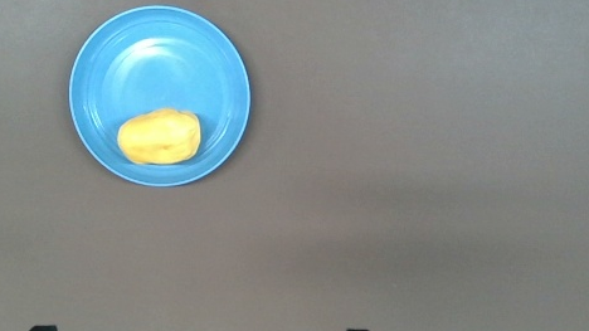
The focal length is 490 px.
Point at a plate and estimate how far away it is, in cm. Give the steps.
Location: (155, 58)
Edge pixels: (69, 95), (249, 95)
Size in the image = 249 − 69 = 180 px
True size ≈ 19.9 cm
Depth = focal length × true size ÷ size in the image = 490 × 19.9 ÷ 180 = 54.2 cm
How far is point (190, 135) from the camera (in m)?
0.523
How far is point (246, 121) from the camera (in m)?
0.545
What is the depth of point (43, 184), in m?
0.572
